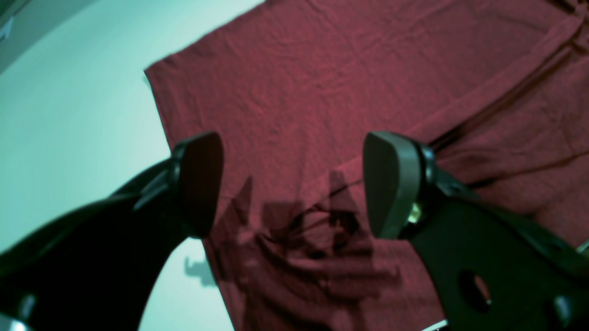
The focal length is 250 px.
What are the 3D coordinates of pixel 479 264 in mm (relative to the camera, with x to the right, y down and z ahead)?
(45, 24, 61)

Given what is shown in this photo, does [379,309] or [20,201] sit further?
[20,201]

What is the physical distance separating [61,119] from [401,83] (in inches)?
16.58

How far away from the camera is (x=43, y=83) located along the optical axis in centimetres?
34.9

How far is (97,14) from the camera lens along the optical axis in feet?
1.202

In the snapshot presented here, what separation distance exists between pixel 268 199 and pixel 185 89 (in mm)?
173

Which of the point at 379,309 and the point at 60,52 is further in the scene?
the point at 60,52

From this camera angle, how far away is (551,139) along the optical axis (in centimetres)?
20.8

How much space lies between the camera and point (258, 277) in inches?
8.87

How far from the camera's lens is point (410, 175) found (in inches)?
2.92

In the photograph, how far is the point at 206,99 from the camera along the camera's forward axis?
0.953ft

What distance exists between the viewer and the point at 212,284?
232 millimetres

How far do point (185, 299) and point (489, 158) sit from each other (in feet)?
0.990

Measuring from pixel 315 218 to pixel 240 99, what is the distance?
0.157m

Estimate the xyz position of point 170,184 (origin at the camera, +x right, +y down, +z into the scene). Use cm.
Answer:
(-3.9, 0.5, 7.6)

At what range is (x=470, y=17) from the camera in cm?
25.4

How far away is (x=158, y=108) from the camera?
0.299 m

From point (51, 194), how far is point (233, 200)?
234mm

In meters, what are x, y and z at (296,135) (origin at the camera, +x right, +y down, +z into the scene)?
(-0.004, -0.034, 0.258)

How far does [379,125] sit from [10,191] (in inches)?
17.81
